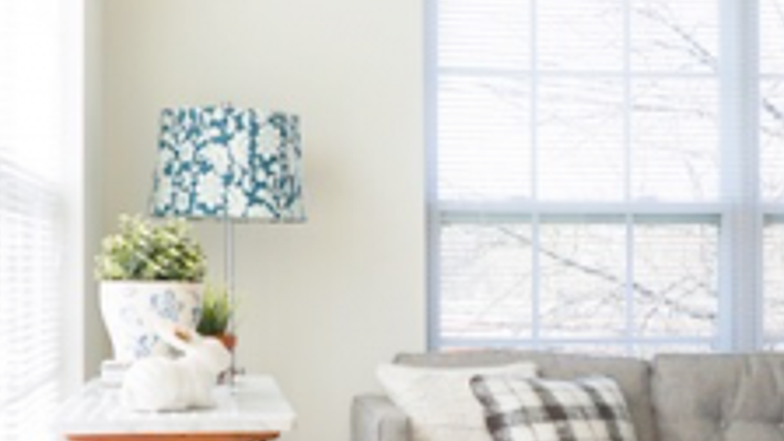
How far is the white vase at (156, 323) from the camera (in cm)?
309.0
